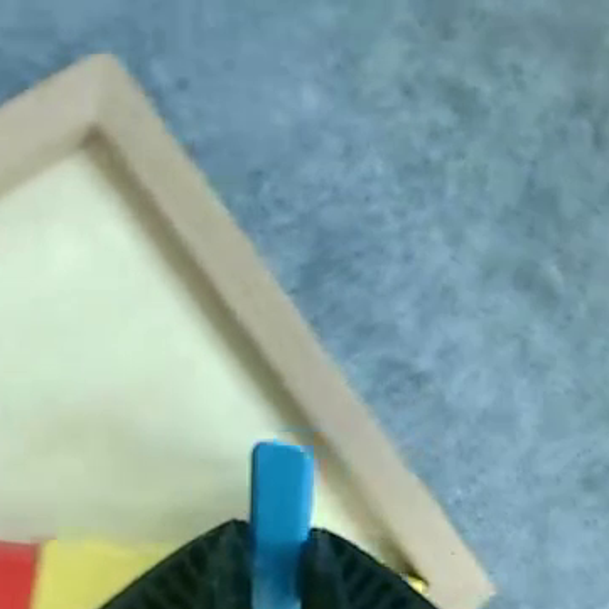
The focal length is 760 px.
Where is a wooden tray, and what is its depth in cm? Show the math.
Pixel: (32, 338)
Edge pixels: (107, 535), (170, 137)
Span in the image = √((170 − 107)² + (535 − 137)²) = 403 px
True span ≈ 7.1 cm
Distance = focal length × true span / span in the image = 760 × 7.1 / 403 = 13.4 cm
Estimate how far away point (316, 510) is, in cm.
14.5
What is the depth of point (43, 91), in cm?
13.1
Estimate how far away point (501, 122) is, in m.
0.160
